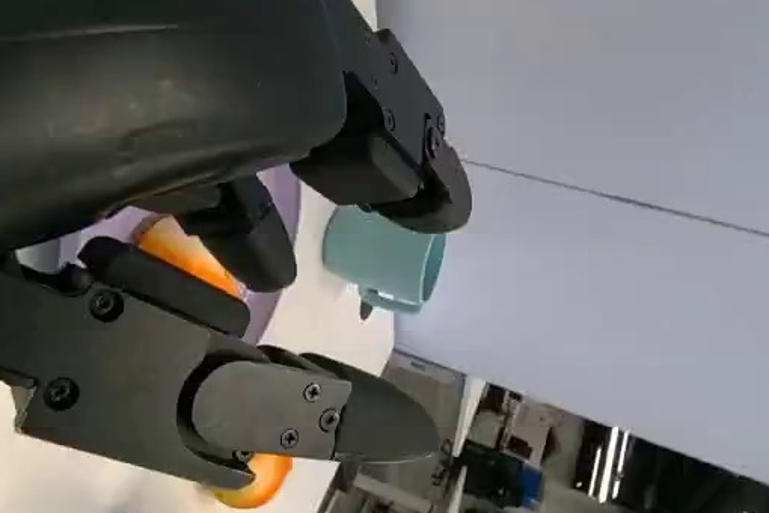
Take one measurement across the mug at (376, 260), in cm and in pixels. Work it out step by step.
Real size ~ 11.6 cm
Opposite edges: (323, 244), (437, 279)
Apparent size = sqrt((437 - 323)**2 + (279 - 244)**2) = 119 px
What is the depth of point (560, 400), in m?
0.824
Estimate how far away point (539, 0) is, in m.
0.477
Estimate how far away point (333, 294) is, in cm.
61.6
